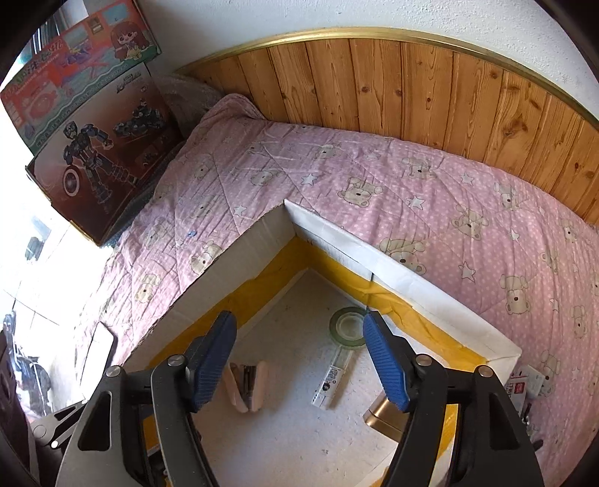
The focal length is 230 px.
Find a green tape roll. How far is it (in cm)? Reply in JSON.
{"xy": [348, 328], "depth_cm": 22.9}
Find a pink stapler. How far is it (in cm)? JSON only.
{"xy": [247, 386], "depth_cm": 20.6}
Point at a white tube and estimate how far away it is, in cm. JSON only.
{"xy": [333, 375], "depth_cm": 20.7}
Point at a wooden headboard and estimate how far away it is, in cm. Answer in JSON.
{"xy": [412, 90], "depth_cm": 29.6}
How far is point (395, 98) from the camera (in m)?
0.33
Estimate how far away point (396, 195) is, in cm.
32.0
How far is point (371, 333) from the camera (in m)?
0.10
